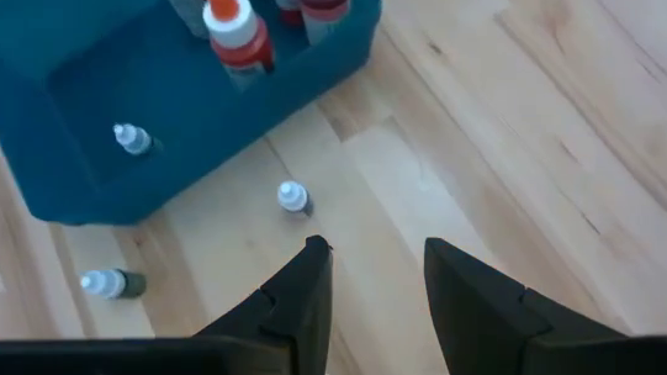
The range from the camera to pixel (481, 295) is 7.2 cm.
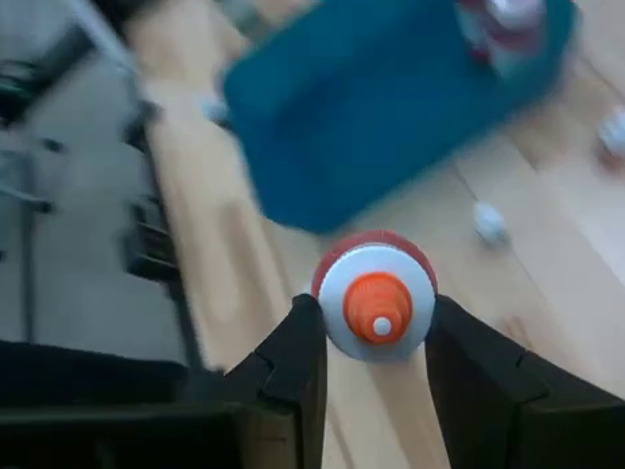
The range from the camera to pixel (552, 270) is 28.8 cm.
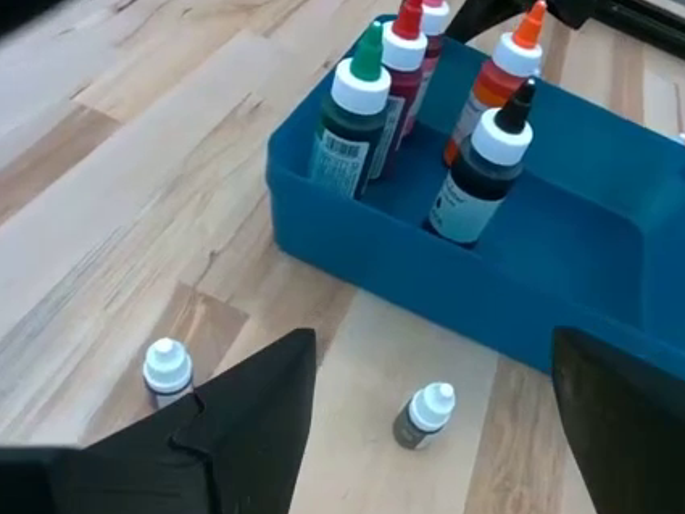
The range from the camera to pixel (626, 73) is 55.1 cm.
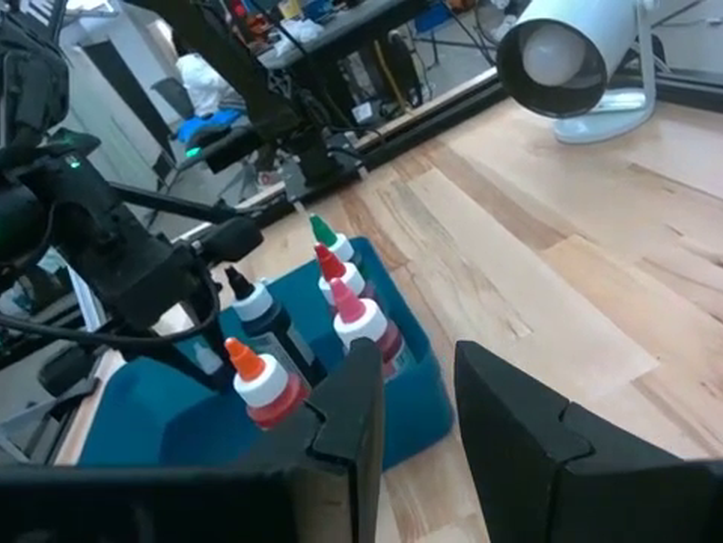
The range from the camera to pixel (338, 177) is 71.6 cm.
